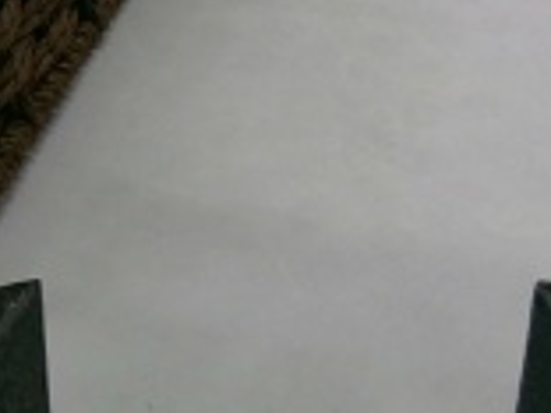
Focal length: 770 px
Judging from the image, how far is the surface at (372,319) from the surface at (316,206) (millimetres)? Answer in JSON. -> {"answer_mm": 33}
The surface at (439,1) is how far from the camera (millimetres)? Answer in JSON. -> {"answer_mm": 239}
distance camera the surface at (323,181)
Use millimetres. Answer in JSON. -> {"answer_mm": 181}
